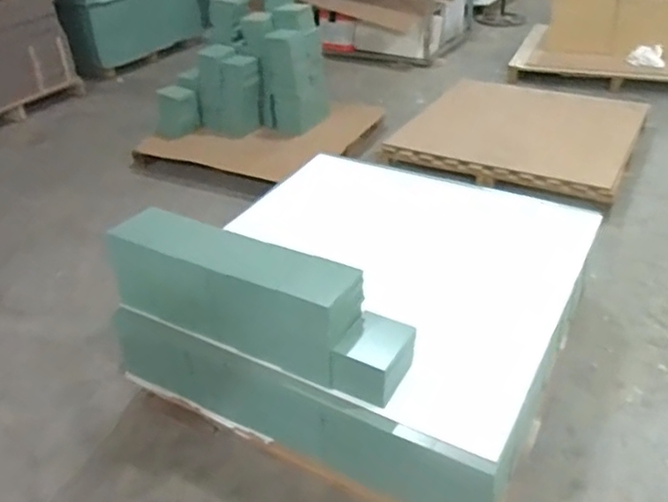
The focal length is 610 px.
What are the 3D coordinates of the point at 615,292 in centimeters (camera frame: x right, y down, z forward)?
(96.7, 14.4, 208.8)

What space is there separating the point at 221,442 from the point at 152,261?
1.822 ft

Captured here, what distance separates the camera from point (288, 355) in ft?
4.904

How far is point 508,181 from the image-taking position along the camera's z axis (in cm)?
267.6

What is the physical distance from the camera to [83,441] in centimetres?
178.0

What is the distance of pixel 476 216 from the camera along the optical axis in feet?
6.873

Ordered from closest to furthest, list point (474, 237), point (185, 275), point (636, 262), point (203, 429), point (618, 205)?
point (185, 275)
point (203, 429)
point (474, 237)
point (636, 262)
point (618, 205)

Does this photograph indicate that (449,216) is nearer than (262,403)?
No

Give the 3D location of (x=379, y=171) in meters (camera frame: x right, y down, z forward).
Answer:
(0.173, -0.301, 2.314)

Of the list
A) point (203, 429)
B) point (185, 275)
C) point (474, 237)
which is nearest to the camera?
point (185, 275)

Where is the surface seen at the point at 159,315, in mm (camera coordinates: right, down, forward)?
(-484, 180, 1685)

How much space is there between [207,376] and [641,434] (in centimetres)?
125.5

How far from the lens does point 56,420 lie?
1796 millimetres

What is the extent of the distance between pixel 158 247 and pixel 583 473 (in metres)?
1.299

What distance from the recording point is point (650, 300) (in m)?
2.070

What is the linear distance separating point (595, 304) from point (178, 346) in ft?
4.548

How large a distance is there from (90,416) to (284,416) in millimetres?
628

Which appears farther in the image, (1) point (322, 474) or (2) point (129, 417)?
(2) point (129, 417)

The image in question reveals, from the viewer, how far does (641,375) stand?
1.993 metres

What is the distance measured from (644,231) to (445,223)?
103.3 cm

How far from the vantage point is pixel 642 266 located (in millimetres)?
2430

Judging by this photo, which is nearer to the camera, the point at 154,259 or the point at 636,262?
the point at 154,259

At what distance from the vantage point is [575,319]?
2044mm
